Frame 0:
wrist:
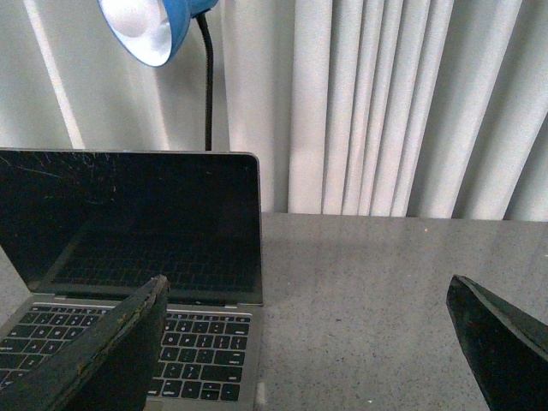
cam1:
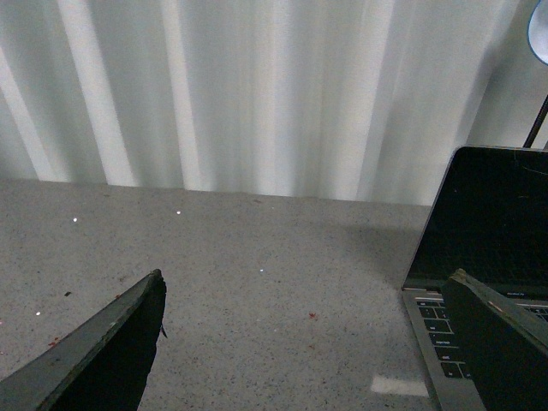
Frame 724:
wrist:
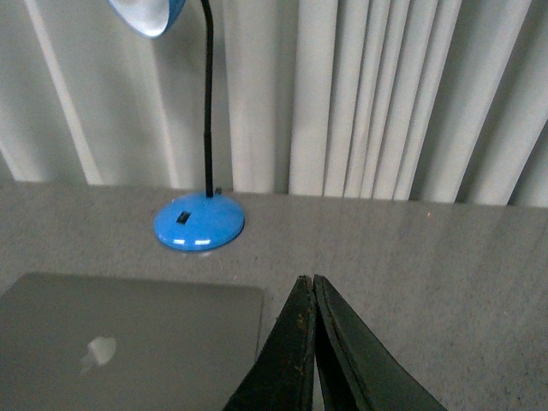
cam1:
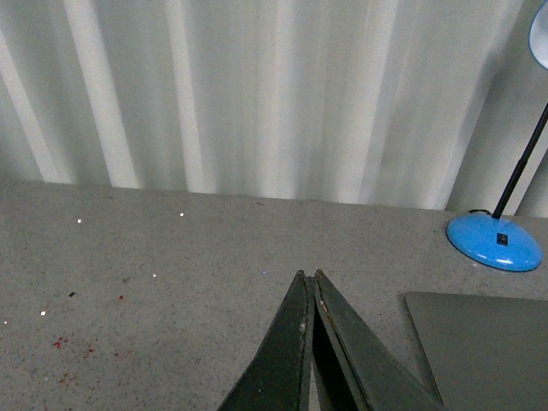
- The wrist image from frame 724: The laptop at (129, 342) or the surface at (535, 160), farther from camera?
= surface at (535, 160)
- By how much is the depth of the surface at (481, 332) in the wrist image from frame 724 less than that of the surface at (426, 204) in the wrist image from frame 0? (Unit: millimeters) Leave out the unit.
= 247
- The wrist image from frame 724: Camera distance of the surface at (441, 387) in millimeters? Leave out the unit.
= 321
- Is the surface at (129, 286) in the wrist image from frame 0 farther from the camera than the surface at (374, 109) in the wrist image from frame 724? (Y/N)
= N.
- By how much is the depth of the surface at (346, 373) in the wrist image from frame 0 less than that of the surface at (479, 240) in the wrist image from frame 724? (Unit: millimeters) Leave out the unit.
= 157
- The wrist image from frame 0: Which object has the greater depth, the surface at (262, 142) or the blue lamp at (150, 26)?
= surface at (262, 142)
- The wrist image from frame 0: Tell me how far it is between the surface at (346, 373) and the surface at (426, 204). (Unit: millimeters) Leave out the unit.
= 382
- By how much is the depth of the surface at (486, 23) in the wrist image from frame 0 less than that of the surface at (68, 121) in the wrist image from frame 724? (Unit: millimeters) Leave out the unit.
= 122
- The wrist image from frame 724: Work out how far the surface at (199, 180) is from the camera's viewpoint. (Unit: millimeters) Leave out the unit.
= 635
